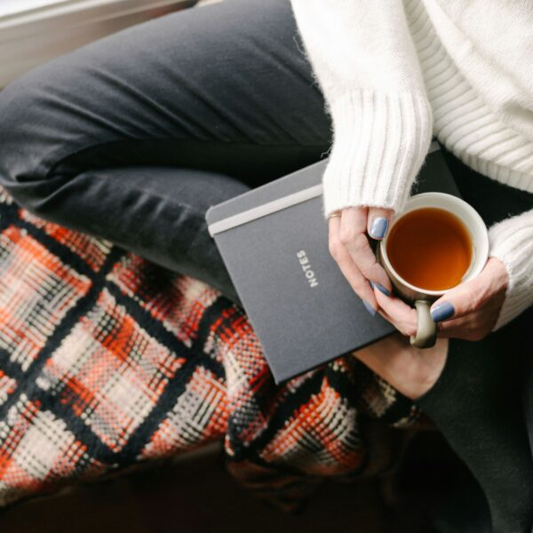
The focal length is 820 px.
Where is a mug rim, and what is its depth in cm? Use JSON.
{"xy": [472, 213], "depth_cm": 61.1}
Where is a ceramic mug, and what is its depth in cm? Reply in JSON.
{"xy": [425, 294], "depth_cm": 59.8}
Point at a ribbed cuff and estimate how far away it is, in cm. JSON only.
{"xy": [376, 147], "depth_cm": 63.0}
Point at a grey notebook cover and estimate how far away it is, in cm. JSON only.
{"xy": [286, 282], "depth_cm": 68.1}
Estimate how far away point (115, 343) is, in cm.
80.2
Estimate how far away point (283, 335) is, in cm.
67.9
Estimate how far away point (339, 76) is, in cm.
65.7
